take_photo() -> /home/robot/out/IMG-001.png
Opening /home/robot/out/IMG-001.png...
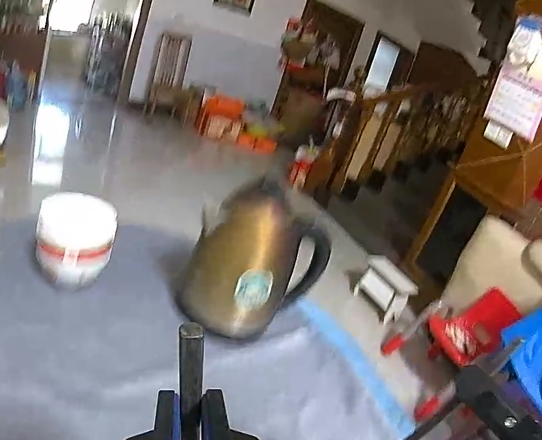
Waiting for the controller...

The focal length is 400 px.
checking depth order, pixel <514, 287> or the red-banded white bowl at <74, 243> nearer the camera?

The red-banded white bowl at <74, 243>.

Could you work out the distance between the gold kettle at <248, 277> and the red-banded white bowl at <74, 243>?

0.24 m.

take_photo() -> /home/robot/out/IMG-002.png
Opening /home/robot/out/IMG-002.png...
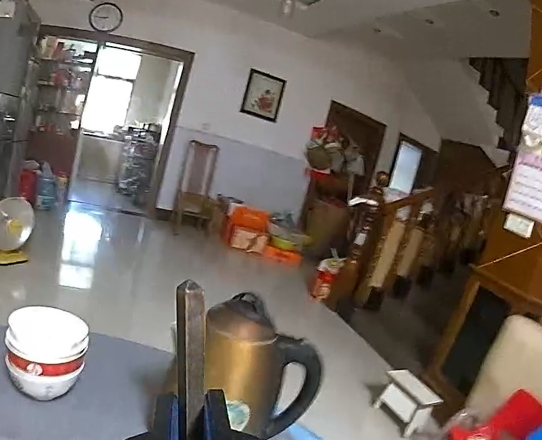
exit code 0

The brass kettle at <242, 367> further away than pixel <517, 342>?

No.

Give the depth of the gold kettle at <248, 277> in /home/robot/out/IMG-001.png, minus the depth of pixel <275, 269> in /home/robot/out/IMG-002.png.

-3.47 m.

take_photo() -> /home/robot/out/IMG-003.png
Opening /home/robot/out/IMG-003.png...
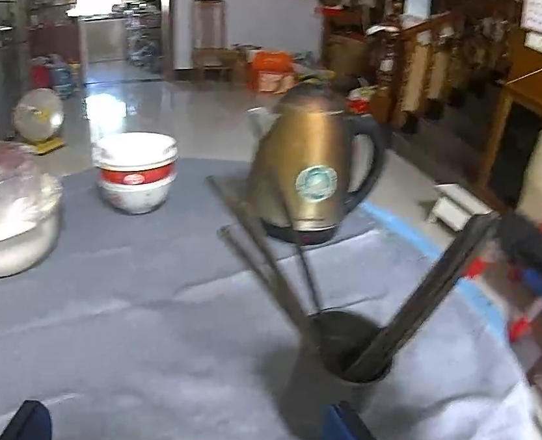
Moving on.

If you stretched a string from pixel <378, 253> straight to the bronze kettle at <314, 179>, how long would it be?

0.16 m.

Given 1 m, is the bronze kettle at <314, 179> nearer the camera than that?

Yes.

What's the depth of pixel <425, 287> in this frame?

0.30 m.

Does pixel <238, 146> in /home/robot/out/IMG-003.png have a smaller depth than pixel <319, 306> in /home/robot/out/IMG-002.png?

Yes.

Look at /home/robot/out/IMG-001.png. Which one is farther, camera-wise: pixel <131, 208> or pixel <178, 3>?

Pixel <178, 3>.

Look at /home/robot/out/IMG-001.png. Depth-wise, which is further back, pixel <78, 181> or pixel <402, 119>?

Pixel <402, 119>.

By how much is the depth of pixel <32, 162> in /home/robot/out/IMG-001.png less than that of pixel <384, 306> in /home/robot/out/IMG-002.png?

0.82 m.

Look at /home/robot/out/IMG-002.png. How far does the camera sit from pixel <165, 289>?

2.63 m.

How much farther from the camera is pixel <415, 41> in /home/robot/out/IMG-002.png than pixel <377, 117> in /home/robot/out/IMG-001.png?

0.98 m.

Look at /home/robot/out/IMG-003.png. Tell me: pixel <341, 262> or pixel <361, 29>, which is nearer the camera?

Pixel <341, 262>.

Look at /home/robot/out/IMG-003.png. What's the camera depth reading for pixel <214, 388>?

0.35 m.

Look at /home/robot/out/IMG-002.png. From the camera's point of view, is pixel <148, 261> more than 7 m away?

No.

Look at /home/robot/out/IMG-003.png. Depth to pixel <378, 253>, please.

0.61 m.

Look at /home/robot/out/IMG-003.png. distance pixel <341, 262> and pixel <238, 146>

2.23 m.

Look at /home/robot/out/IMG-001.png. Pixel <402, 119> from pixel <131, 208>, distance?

2.45 m.

